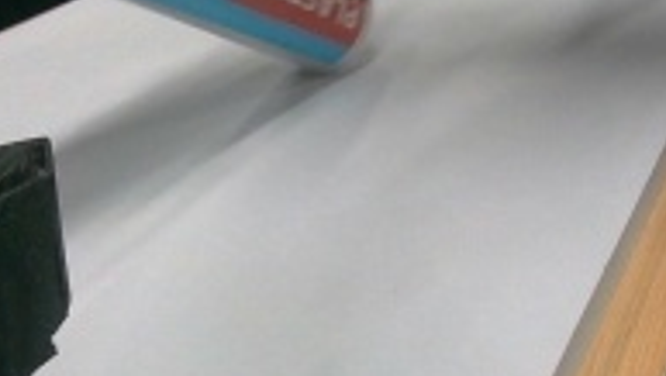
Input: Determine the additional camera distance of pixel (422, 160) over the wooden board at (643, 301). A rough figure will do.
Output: Around 8 cm.
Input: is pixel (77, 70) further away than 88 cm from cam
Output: No.
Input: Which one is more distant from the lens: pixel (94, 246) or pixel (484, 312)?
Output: Pixel (94, 246).
